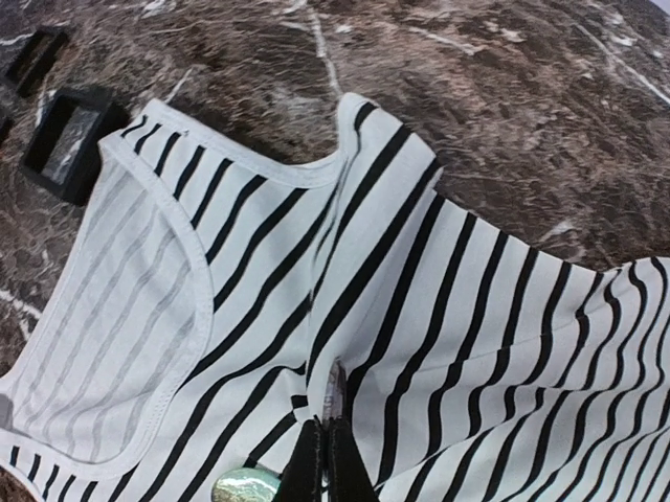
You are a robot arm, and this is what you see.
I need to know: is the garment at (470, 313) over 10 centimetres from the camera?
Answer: yes
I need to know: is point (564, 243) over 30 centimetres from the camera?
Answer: no
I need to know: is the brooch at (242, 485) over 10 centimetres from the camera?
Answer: yes
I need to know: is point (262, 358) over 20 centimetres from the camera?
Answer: no
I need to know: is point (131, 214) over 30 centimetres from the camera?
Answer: no
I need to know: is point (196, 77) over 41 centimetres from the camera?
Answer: no
